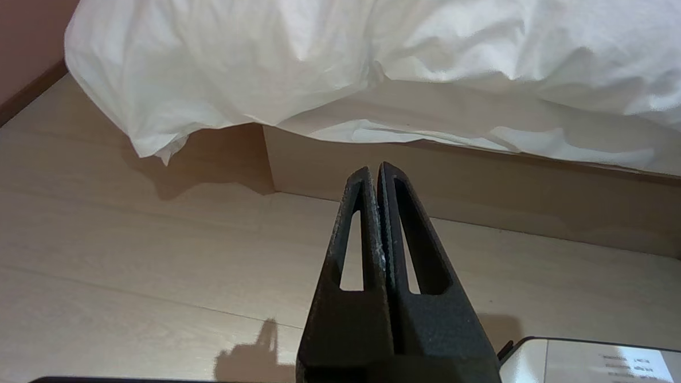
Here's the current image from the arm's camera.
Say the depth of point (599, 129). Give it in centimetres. About 53.4cm.
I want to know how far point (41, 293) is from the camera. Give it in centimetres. About 76.4cm.
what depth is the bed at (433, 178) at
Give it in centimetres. About 79.4cm.
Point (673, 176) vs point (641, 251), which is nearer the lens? Point (673, 176).
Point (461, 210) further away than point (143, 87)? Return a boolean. True
